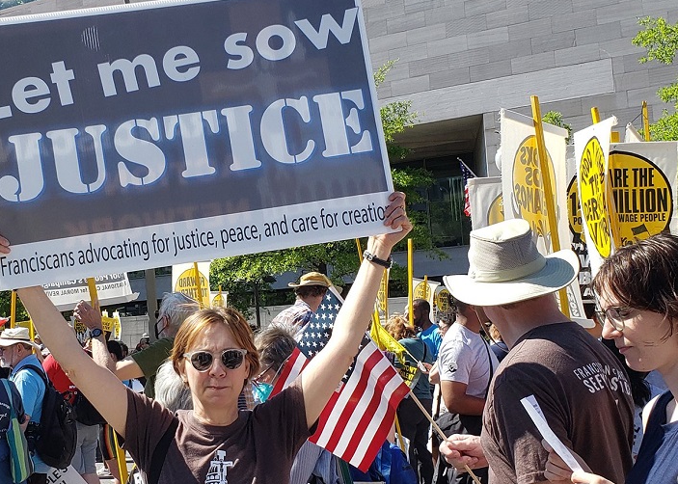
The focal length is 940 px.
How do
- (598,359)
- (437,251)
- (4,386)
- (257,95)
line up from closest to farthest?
(598,359)
(257,95)
(4,386)
(437,251)

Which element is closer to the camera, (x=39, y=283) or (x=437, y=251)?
(x=39, y=283)

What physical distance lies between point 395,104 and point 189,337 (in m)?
25.1

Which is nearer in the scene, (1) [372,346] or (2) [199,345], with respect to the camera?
(2) [199,345]

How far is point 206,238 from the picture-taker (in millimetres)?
3342

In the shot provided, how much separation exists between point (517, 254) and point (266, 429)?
1015 millimetres

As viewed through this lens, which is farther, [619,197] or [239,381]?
[619,197]

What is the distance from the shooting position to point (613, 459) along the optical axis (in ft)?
9.14

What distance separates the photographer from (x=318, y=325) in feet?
16.5

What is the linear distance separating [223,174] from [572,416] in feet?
4.86

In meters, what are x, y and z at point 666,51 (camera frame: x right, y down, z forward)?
(5.52, -3.20, 15.91)

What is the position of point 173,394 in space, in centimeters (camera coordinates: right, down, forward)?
(-80, 74, 454)

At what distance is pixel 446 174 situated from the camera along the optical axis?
37.4m

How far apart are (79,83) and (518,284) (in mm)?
1688

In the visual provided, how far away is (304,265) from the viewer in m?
26.6

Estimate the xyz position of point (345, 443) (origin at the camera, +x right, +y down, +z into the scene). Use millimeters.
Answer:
(30, 900, 4210)

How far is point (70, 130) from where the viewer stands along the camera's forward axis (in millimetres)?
3309

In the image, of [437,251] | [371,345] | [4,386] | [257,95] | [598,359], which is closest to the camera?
[598,359]

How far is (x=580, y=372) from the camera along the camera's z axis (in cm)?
277

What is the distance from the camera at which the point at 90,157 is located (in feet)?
10.9

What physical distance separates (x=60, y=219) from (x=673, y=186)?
5.81 meters

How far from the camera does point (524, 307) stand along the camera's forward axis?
3.05 m

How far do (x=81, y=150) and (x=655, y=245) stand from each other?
199 cm
